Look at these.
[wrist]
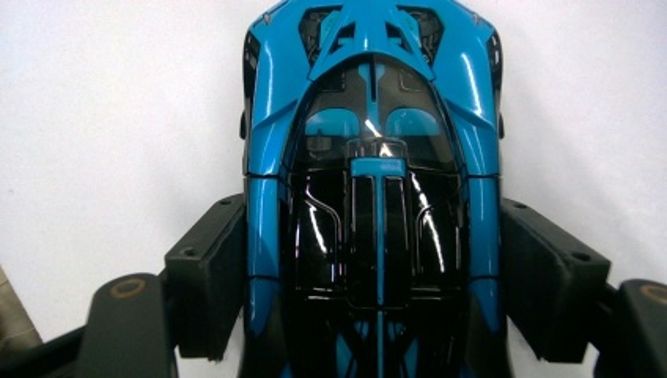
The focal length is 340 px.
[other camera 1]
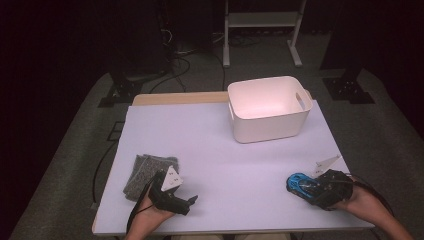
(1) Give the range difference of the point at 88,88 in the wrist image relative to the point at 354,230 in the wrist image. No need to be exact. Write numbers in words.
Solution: Four centimetres.
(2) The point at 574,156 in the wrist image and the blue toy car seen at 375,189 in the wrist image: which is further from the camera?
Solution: The point at 574,156 in the wrist image.
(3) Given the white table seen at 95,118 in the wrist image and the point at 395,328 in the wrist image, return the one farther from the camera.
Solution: The white table seen at 95,118 in the wrist image.
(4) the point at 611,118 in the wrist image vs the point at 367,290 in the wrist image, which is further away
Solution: The point at 611,118 in the wrist image.
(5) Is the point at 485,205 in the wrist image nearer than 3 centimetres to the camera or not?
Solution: No.
